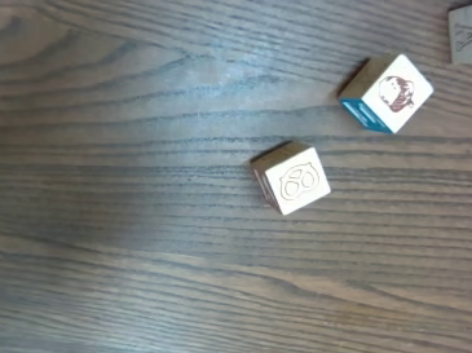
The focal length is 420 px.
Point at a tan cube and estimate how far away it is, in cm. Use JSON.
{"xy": [287, 170], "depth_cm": 23.2}
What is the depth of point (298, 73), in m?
0.247
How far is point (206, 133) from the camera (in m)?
0.251
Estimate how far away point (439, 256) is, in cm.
29.5
